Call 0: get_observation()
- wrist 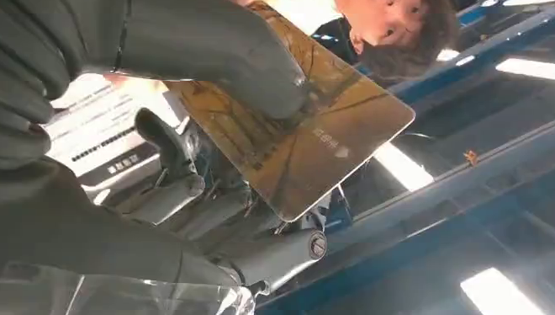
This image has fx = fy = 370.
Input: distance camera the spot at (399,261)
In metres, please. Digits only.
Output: 2.28
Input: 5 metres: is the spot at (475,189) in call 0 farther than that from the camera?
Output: No
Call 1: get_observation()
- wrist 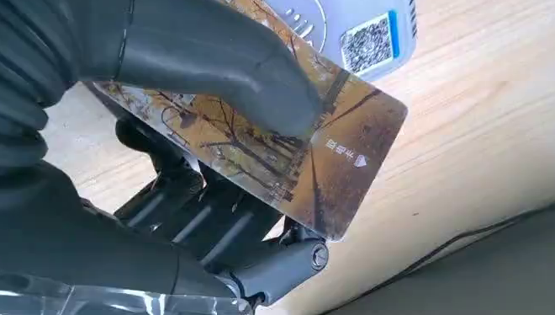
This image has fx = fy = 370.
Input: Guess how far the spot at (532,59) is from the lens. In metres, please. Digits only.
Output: 0.22
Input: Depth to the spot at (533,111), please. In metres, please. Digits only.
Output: 0.26
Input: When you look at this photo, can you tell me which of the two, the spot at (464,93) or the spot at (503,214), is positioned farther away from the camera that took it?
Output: spot at (503,214)
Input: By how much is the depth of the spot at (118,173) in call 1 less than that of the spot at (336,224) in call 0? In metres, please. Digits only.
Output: 2.04
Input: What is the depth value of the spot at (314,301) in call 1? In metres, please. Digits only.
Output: 0.37
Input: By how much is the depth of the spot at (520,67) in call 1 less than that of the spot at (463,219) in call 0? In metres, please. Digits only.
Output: 1.97
